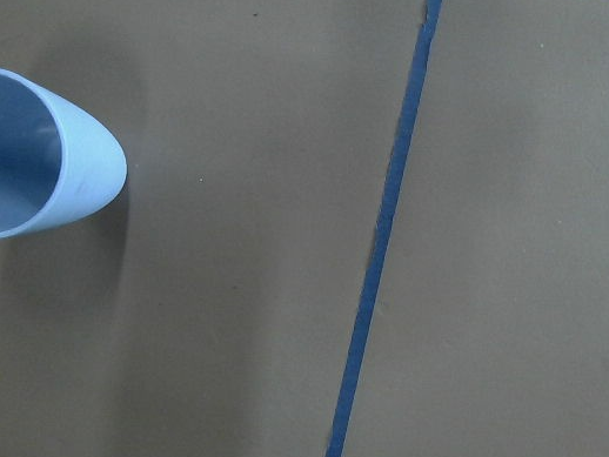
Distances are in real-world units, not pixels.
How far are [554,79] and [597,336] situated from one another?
168 millimetres

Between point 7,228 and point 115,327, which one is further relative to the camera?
point 115,327

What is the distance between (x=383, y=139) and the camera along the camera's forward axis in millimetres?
348

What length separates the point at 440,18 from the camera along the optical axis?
0.34 m

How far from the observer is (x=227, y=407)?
36.2cm

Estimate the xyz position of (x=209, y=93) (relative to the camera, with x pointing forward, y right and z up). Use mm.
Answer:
(353, -61, 87)

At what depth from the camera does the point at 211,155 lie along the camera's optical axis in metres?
0.35

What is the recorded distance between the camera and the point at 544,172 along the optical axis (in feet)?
1.13

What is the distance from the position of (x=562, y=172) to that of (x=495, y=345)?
120mm

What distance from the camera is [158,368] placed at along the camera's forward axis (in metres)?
0.36

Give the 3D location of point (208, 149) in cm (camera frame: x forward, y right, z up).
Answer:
(35.4, -6.2, 5.1)

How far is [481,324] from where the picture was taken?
350 millimetres

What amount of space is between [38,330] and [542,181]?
344 millimetres

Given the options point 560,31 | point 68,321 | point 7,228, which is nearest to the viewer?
point 7,228

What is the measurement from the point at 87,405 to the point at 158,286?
0.09 m

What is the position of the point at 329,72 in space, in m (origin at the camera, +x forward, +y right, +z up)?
(0.348, 0.016, 0.100)

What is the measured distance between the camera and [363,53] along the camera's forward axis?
34.6 centimetres

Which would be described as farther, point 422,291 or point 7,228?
point 422,291

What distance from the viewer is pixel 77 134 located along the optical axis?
0.27 metres

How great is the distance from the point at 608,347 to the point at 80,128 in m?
0.34

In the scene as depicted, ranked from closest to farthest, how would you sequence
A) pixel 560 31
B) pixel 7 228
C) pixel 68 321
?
pixel 7 228 → pixel 560 31 → pixel 68 321

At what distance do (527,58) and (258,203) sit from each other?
0.20 meters
